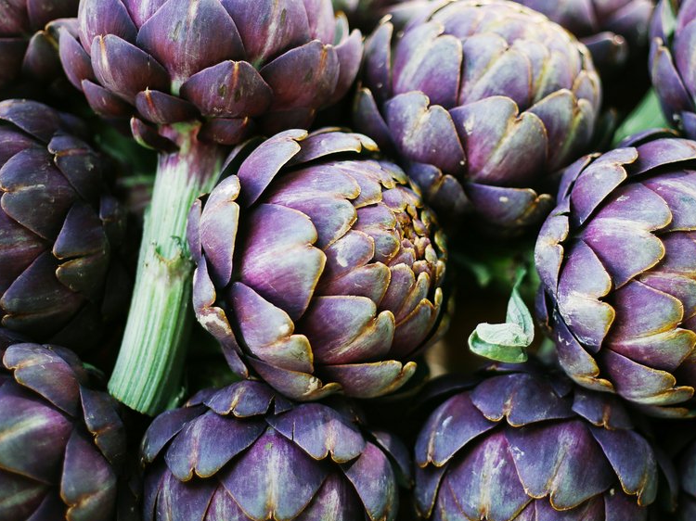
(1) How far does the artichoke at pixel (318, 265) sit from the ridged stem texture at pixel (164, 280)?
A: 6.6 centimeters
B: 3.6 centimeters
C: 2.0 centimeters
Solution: A
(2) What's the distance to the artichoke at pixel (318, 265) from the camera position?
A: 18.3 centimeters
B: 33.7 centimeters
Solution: B
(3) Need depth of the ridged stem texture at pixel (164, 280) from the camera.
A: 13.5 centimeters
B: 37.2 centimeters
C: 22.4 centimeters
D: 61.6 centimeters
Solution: B
